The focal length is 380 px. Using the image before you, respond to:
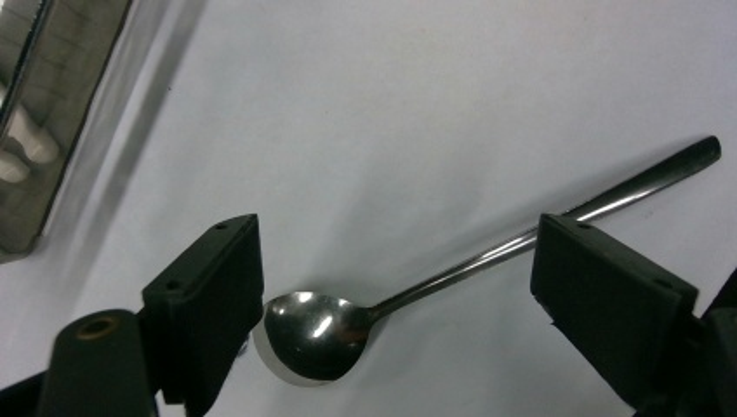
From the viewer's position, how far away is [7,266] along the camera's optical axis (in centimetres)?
15.6

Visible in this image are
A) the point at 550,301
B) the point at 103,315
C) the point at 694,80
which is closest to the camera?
the point at 103,315

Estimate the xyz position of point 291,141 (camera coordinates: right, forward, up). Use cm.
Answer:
(-2.9, 14.1, 2.5)

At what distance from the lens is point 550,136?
0.133m

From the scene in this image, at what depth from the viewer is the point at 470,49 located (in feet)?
0.436

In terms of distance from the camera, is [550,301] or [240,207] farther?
[240,207]

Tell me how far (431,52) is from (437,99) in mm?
17

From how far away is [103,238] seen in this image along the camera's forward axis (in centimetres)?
15.1

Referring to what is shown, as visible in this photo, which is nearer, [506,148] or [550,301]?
[550,301]

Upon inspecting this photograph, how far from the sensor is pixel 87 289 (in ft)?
0.503

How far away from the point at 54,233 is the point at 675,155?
23.7 cm

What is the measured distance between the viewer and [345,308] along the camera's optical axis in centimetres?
13.8

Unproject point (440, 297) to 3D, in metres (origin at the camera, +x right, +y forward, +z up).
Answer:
(0.027, 0.142, -0.034)

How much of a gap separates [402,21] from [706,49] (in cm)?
10.3

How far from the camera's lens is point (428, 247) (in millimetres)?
141

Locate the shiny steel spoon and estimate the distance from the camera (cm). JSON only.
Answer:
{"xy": [317, 332], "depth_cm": 13.9}

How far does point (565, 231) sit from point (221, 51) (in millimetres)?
131

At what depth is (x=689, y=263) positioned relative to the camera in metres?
0.133
